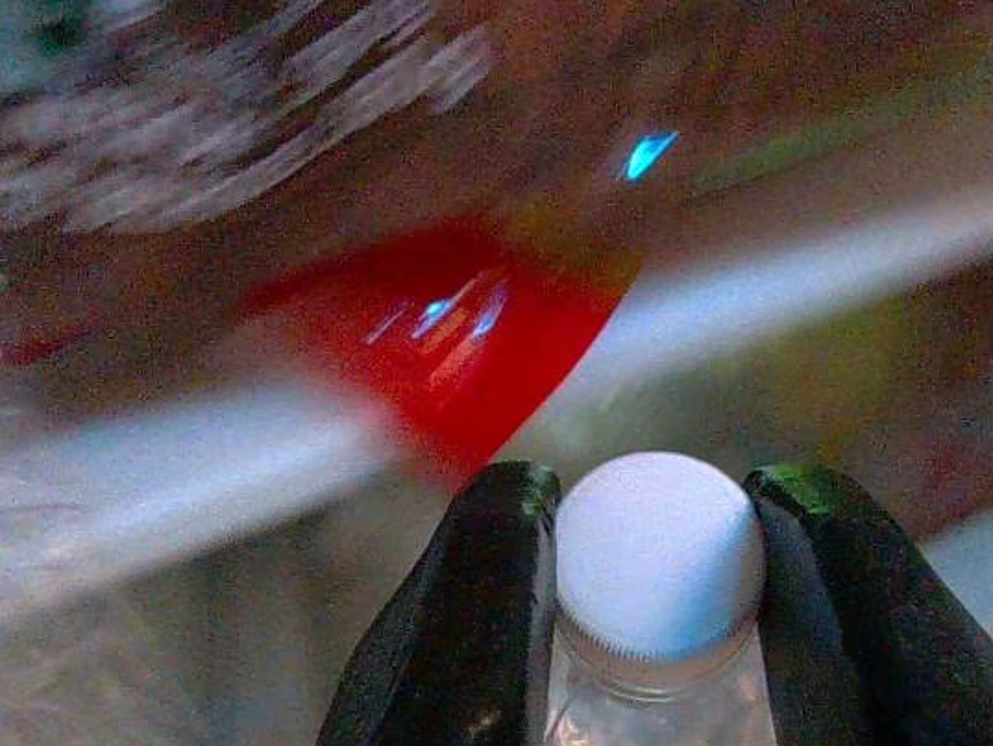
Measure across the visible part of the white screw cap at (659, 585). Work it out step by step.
Physical span ≈ 2.6 cm
Opposite edges: (655, 452), (662, 666)
Span in the image = √((662 - 655)² + (666 - 452)²) = 214 px
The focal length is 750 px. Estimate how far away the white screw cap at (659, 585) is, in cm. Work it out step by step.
Depth = focal length · physical span / span in the image = 750 · 2.6 / 214 = 9.1 cm
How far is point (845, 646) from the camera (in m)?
0.06
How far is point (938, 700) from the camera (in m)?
0.06
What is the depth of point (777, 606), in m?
0.08
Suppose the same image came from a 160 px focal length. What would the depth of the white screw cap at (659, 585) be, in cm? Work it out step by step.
Depth = focal length · physical span / span in the image = 160 · 2.6 / 214 = 1.9 cm
